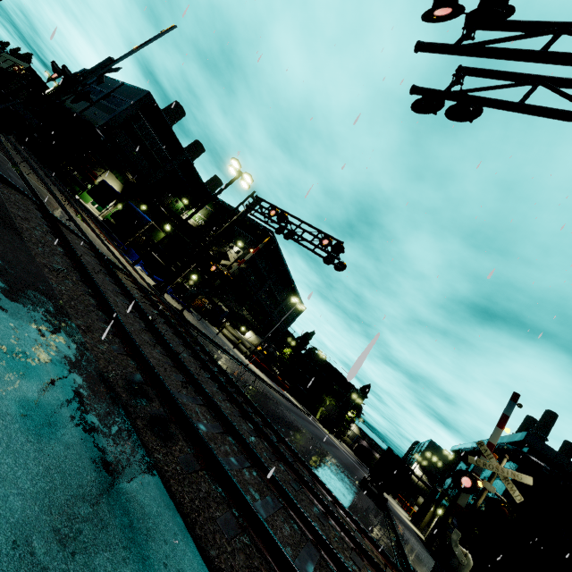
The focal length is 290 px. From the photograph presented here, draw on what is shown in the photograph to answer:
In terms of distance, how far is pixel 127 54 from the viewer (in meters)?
9.44

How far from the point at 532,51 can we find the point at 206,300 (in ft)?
113

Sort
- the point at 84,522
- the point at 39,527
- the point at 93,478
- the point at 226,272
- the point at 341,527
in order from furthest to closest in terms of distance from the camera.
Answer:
the point at 226,272 → the point at 341,527 → the point at 93,478 → the point at 84,522 → the point at 39,527

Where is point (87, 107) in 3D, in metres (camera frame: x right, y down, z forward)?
(-26.47, -23.73, 38.06)

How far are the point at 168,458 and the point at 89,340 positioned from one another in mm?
2539

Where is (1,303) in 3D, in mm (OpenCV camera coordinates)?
(-3748, 229, 3766)

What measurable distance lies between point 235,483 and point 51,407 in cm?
254

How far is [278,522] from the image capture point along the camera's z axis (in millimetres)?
4809

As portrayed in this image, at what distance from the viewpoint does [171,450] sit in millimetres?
3996

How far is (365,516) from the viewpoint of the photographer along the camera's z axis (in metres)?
13.2

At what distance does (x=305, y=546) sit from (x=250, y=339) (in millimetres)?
43176

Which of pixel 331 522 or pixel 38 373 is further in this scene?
pixel 331 522

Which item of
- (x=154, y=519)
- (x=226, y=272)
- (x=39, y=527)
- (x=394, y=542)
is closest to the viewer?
(x=39, y=527)

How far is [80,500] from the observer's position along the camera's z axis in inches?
93.0

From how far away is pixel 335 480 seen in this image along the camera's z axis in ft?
48.4

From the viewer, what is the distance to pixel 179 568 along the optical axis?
102 inches

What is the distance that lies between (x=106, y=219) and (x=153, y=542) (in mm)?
39184

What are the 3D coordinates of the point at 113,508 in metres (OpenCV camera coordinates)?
(-1.55, 1.99, 2.56)

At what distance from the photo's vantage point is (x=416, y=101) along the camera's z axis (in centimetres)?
661

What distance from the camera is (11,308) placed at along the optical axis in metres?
3.85

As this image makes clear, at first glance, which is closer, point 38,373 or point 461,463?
point 38,373

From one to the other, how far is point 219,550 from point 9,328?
3.57 metres

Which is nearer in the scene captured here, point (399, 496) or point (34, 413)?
point (34, 413)
